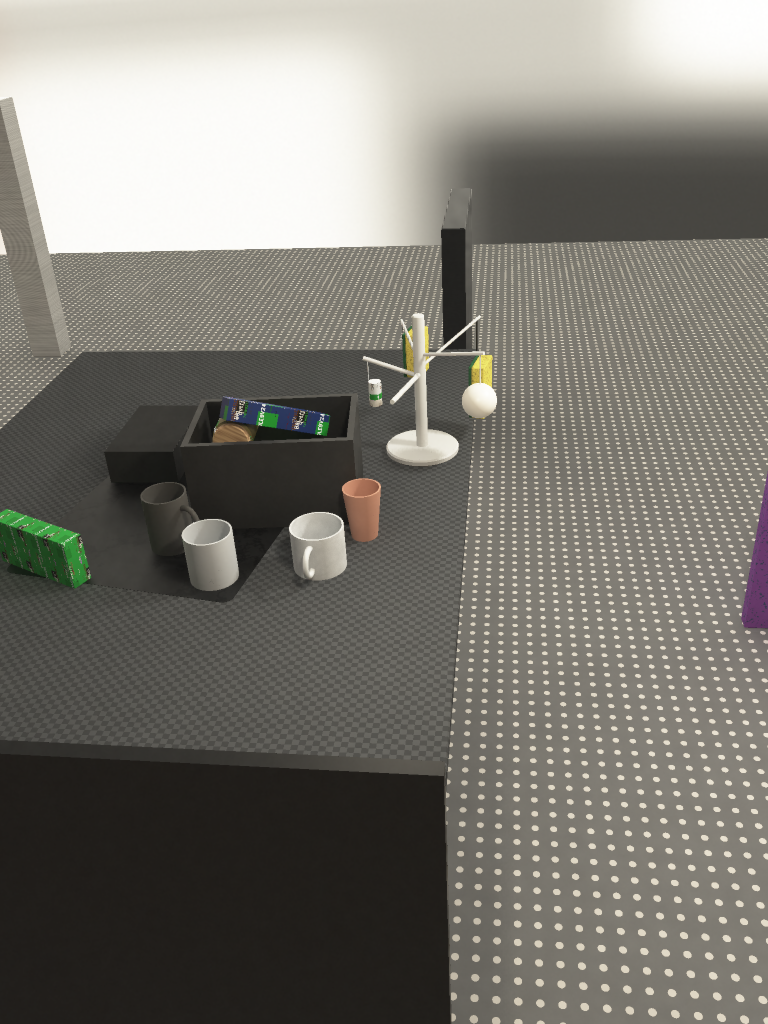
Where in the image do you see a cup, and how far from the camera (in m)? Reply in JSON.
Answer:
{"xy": [362, 508], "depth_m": 1.589}

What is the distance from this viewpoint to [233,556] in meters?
1.529

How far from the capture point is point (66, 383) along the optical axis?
7.681 feet

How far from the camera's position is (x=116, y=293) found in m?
5.400

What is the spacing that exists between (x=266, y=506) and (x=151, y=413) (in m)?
0.470

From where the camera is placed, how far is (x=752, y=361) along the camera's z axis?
4051mm

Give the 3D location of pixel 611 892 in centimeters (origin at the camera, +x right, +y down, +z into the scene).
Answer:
(44.5, 74.5, 181.9)

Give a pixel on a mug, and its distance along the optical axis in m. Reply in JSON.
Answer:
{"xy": [319, 552], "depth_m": 1.510}

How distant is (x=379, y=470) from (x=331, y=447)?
267 mm

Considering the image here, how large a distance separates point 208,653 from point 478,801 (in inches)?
35.42

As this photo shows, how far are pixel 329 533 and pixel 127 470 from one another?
0.508 metres

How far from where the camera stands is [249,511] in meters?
1.673

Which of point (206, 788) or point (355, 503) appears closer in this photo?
point (206, 788)

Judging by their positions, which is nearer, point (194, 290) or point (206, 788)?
point (206, 788)

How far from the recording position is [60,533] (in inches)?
60.57

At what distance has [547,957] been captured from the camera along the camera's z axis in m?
1.709

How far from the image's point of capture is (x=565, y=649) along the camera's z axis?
2.455 metres

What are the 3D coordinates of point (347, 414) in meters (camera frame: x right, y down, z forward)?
(-0.070, -0.187, 1.779)
